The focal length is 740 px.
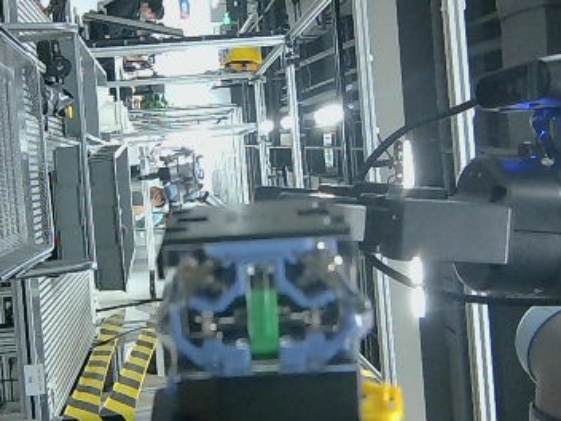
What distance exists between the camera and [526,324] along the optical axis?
2.013 ft

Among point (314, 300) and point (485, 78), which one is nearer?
point (314, 300)

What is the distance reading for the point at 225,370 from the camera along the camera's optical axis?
0.438 ft

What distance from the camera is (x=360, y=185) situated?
427 mm

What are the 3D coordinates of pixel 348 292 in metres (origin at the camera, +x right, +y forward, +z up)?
(0.012, 0.137, -0.015)

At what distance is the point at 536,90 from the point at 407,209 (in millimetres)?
116

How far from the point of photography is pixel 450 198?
1.352 feet

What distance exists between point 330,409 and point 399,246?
0.660ft

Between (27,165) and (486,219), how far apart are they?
0.786 m

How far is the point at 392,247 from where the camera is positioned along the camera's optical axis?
331mm

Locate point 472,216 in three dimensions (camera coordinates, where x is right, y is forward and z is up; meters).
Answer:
(0.084, 0.335, -0.002)

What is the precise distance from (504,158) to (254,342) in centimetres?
29.3

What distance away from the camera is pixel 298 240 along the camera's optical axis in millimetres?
137

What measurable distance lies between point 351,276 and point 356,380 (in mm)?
18

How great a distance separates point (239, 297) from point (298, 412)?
22 mm

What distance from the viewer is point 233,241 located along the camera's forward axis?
13.6 centimetres

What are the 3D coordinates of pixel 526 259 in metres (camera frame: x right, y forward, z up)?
(0.118, 0.374, -0.023)

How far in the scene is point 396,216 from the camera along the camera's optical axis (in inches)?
12.97

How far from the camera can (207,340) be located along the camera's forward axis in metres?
0.134
